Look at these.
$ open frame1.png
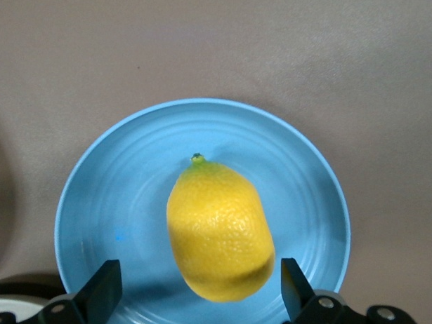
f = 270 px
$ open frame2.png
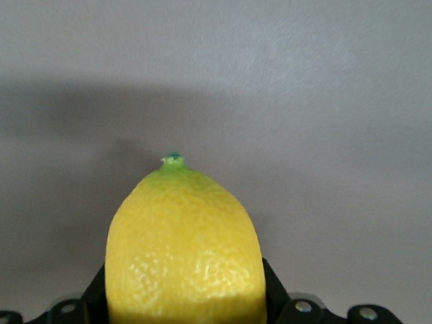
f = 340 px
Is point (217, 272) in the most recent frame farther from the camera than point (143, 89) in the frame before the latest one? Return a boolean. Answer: false
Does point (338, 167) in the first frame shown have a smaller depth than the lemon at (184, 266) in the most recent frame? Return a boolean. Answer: false
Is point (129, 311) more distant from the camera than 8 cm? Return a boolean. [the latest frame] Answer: true
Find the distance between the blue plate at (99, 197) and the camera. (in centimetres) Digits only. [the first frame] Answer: 18.7
